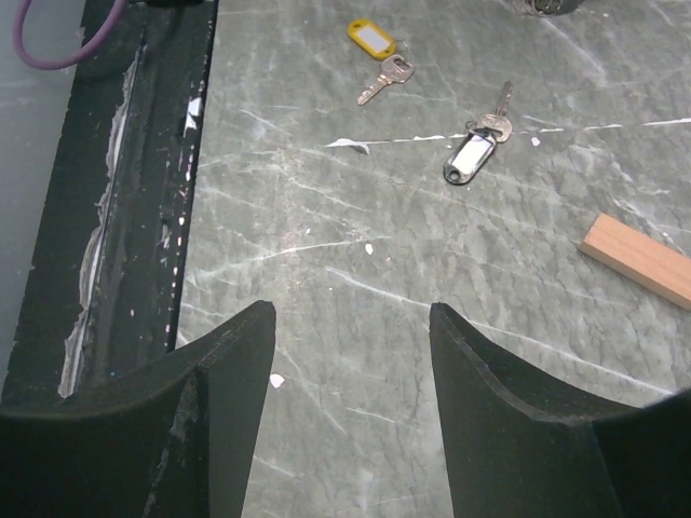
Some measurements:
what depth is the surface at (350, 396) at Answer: about 295 mm
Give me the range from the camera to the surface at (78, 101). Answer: about 403 mm
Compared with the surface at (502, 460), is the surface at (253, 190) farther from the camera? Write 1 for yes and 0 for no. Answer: 1
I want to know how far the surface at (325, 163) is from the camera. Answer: about 352 mm
